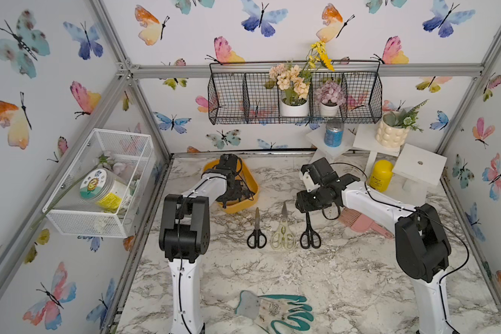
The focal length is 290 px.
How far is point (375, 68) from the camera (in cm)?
94.2
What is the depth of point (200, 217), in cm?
60.5
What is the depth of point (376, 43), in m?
0.927
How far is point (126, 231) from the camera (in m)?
0.663
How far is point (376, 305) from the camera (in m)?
0.847
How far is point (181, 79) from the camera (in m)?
0.999
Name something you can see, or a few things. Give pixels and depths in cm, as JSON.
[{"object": "all-black scissors", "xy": [308, 238], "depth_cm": 98.3}, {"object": "black handled scissors", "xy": [258, 238], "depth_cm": 98.3}, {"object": "cream kitchen scissors", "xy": [283, 236], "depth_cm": 98.3}, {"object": "grey teal work glove", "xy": [267, 310], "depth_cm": 82.1}, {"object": "yellow artificial flower", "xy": [321, 47], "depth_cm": 83.3}, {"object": "green lid jar", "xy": [95, 183], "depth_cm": 65.3}]
